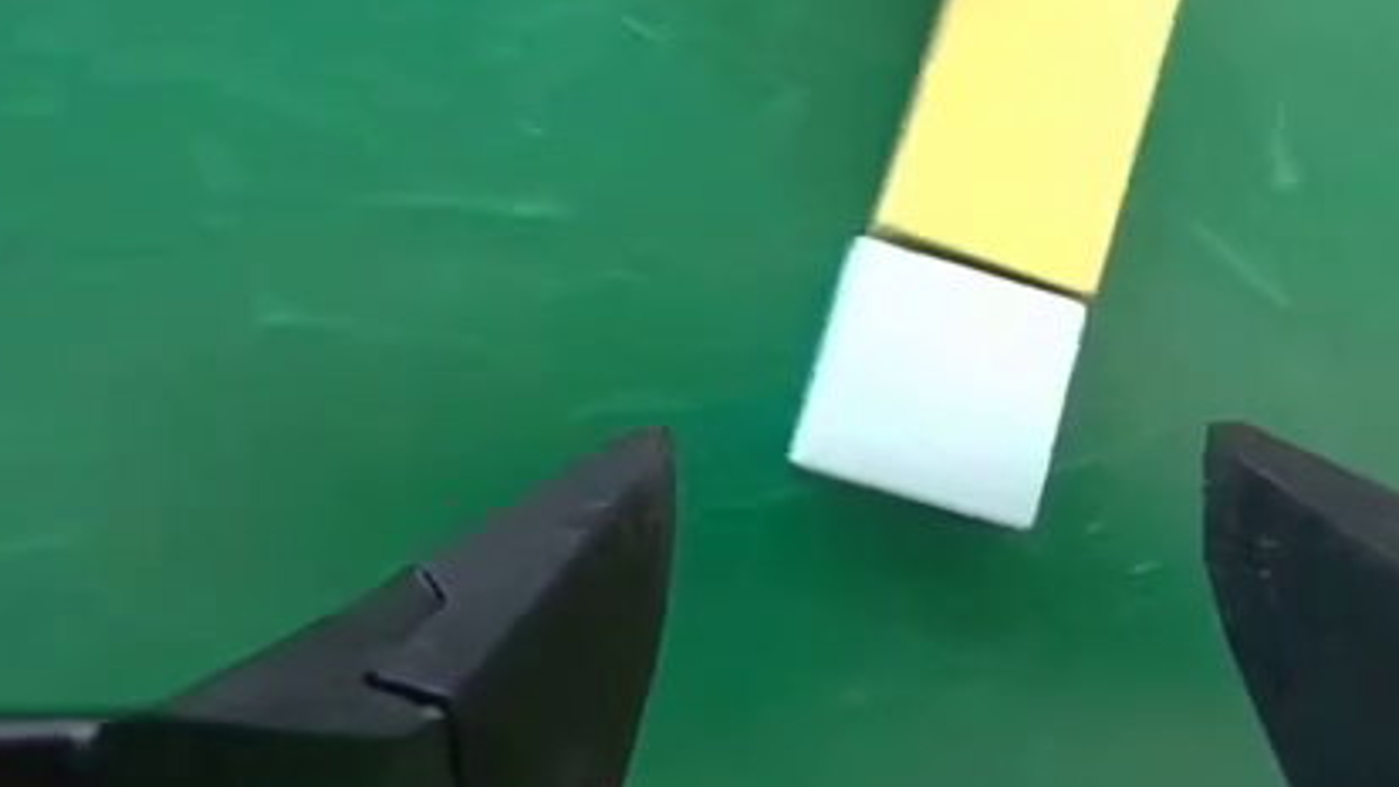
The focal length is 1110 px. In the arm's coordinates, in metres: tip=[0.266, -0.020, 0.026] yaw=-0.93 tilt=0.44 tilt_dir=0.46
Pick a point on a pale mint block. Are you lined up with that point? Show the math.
Pale mint block: at (941, 383)
Where the gripper would land: (923, 462)
Error right in the image ≈ 0.003 m
Error up in the image ≈ 0.010 m
Image right, in the arm's axes = (cos(yaw), sin(yaw)) = (cos(-0.93), sin(-0.93)) = (0.598, -0.802)
Image up, in the arm's axes = (-sin(yaw), cos(yaw)) = (0.802, 0.598)
Move = error right × image right + error up × image up = 0.003 × (0.598, -0.802) + 0.010 × (0.802, 0.598) = (0.010, 0.004) m
Target = tip + move = (0.266, -0.020) + (0.010, 0.004) = (0.276, -0.016) m
Distance to move = √(0.010² + 0.004²) = 0.011 m
Lined up (within 0.02 m)? 0.011 < 0.02, so yes
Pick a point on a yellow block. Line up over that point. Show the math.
Yellow block: at (1042, 32)
Where the gripper would land: (923, 462)
Error right in the image ≈ 0.017 m
Error up in the image ≈ 0.057 m
Image right, in the arm's axes = (cos(yaw), sin(yaw)) = (cos(-0.93), sin(-0.93)) = (0.598, -0.802)
Image up, in the arm's axes = (-sin(yaw), cos(yaw)) = (0.802, 0.598)
Move = error right × image right + error up × image up = 0.017 × (0.598, -0.802) + 0.057 × (0.802, 0.598) = (0.056, 0.020) m
Target = tip + move = (0.266, -0.020) + (0.056, 0.020) = (0.322, 0.000) m
Distance to move = √(0.056² + 0.020²) = 0.059 m
Lined up already (within 0.02 m)? 0.059 ≥ 0.02, so no
